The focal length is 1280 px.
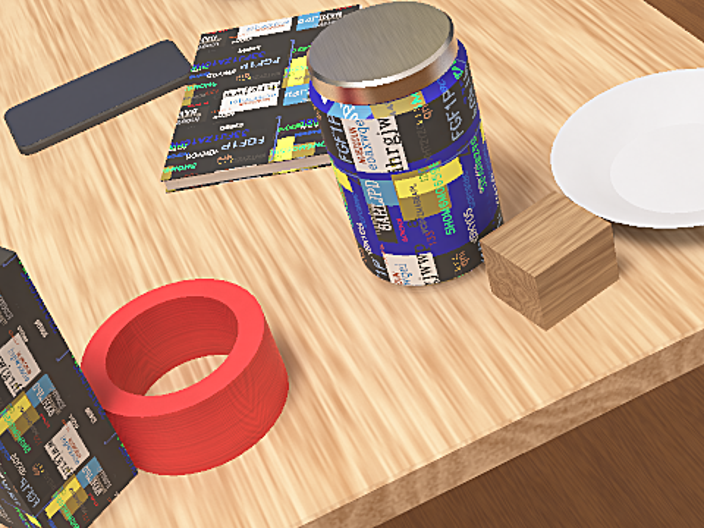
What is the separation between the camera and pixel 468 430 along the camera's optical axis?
660mm

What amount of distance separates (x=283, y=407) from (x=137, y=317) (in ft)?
0.322

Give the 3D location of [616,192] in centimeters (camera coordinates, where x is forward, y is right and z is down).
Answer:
(76.8, 16.0, -4.3)

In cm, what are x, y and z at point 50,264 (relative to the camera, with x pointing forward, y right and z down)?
(86.5, -20.3, 0.1)

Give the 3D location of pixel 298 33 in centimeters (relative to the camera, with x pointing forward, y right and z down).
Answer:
(99.6, -4.1, -17.9)

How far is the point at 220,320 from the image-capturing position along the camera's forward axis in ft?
2.393

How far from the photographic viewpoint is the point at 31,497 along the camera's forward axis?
0.638 metres

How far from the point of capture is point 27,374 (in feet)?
2.025

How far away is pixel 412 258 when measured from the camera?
2.405 ft

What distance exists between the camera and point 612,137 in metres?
0.803

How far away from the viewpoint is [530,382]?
2.215 feet

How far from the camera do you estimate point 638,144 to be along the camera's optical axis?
79.8 centimetres

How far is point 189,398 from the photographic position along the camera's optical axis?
2.166ft
